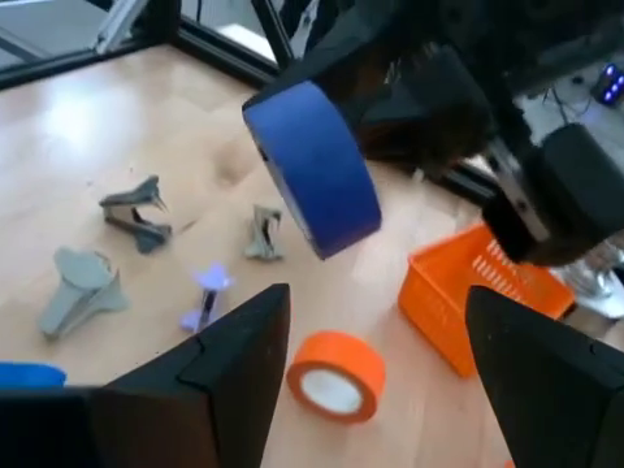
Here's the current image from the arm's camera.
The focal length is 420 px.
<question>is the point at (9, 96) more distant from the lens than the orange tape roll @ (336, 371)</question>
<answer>Yep</answer>
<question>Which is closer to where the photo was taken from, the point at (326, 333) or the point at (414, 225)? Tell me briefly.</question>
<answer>The point at (326, 333).</answer>
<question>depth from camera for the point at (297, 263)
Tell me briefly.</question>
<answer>Somewhere near 0.383 metres.</answer>
